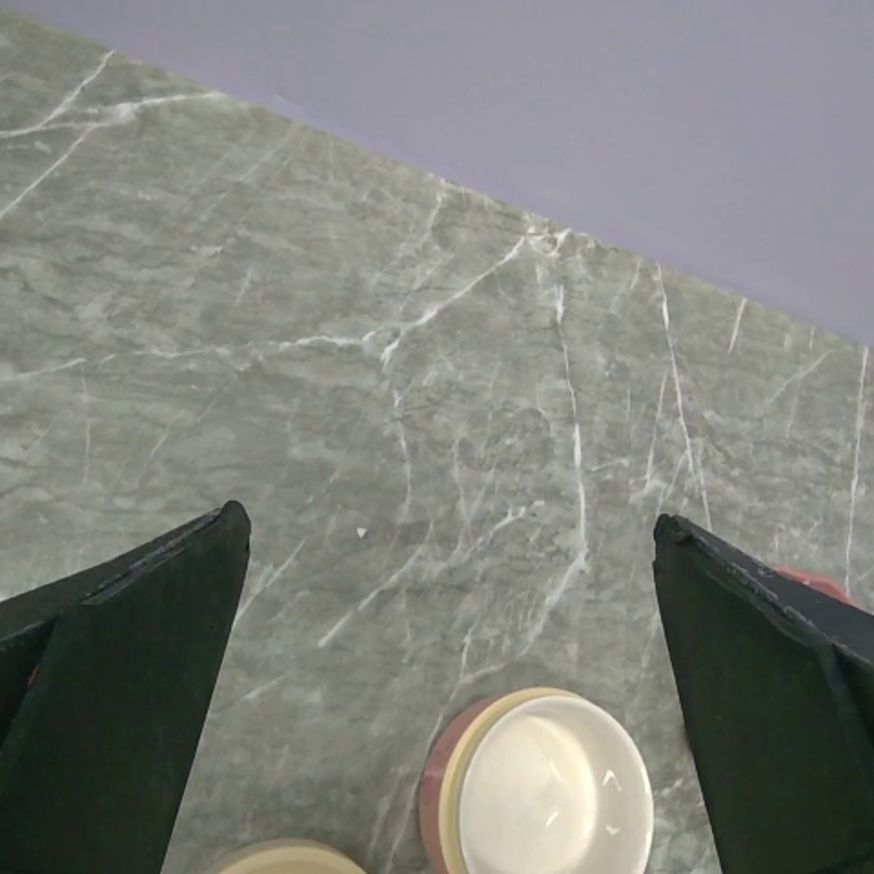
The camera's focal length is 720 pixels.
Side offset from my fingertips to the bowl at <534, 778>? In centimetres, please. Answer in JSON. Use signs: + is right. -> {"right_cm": 3.7}
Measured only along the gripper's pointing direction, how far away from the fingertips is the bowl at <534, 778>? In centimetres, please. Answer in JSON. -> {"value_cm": 2.4}
